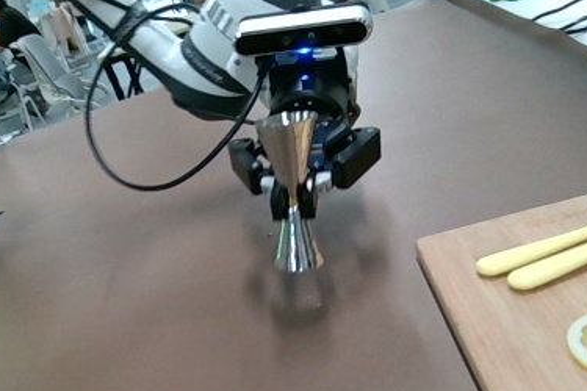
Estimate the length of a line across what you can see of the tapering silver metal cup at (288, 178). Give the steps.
Actual size: about 12.3 cm
Edges: (286, 113), (291, 272)
Apparent size = sqrt((291 - 286)^2 + (272 - 113)^2) = 159 px
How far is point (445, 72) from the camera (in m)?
0.900
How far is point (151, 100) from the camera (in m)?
1.404
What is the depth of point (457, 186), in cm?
60.6
